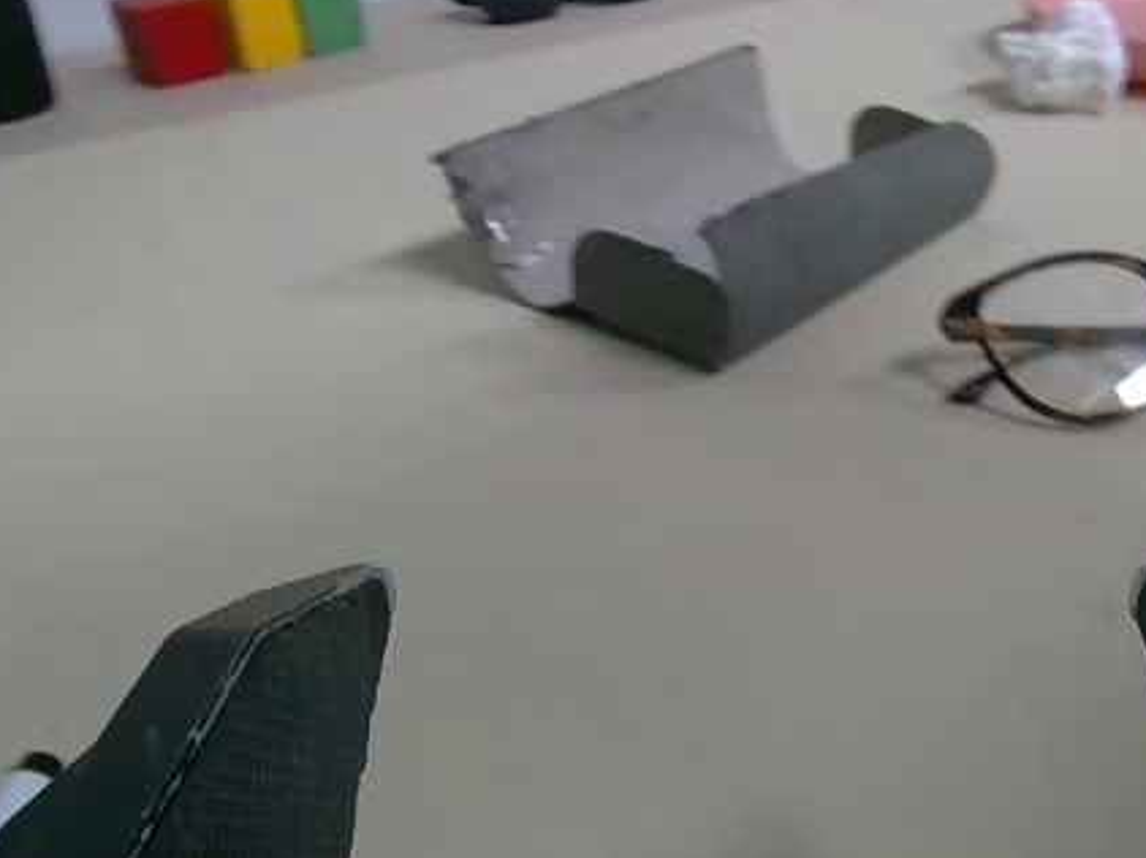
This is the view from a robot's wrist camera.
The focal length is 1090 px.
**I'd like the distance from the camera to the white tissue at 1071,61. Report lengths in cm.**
Estimated at 46.9cm.

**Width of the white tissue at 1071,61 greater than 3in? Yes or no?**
no

